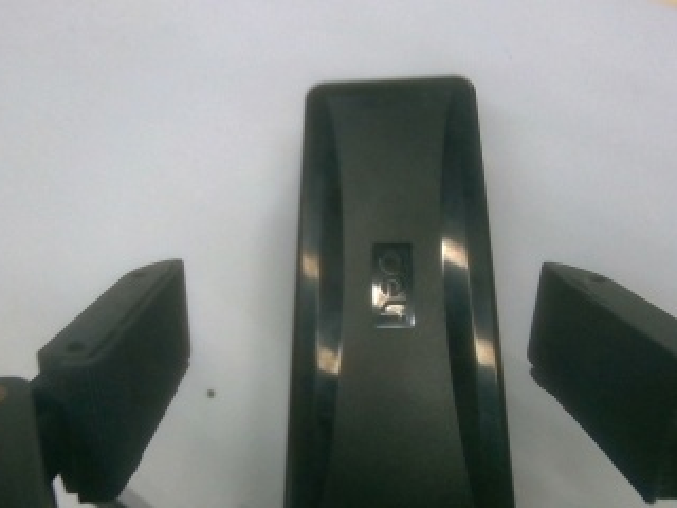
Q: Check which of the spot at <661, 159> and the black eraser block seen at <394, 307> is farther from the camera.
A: the spot at <661, 159>
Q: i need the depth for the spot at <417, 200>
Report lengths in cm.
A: 12.4 centimetres
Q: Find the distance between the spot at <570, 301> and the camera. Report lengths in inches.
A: 3.5 inches
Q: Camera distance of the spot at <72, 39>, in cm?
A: 19.1 centimetres
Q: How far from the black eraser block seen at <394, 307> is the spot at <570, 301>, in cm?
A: 4.0 centimetres
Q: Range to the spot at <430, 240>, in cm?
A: 12.0 centimetres
